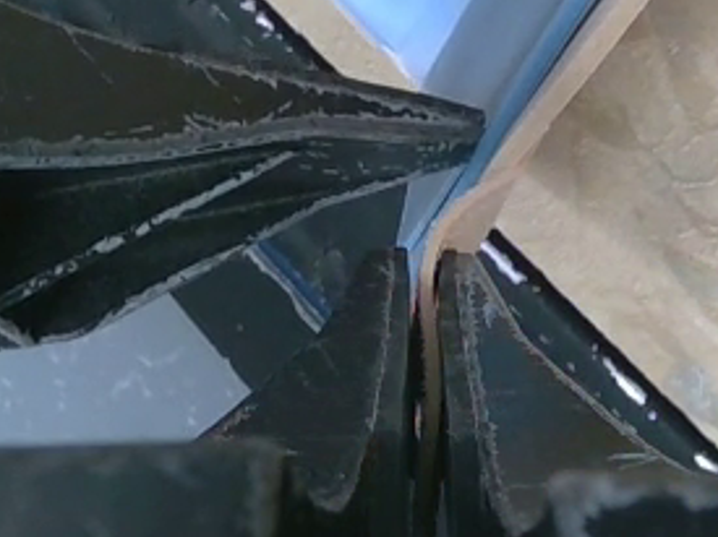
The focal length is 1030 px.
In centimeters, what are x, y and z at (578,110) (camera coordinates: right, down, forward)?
(4.9, -3.5, 22.4)

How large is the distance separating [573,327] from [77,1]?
191mm

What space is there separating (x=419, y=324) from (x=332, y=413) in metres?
0.034

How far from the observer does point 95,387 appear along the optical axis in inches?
15.87

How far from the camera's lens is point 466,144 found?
0.162 metres

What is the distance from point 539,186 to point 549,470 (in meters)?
0.172

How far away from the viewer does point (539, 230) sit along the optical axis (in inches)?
9.63

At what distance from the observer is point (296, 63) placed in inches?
10.79

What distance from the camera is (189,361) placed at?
13.92 inches

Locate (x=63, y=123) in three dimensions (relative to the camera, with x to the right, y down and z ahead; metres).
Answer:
(-0.031, -0.016, 0.111)

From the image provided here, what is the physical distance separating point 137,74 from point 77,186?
1.21 inches

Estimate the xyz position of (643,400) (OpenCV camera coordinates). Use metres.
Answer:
(0.067, 0.031, 0.242)

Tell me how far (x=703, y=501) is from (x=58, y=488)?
0.021 meters

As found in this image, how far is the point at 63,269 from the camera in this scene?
14.7cm

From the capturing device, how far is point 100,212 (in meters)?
0.146

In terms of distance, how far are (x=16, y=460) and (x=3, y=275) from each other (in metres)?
0.117

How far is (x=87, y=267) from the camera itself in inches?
6.45

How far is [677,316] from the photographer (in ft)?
0.748
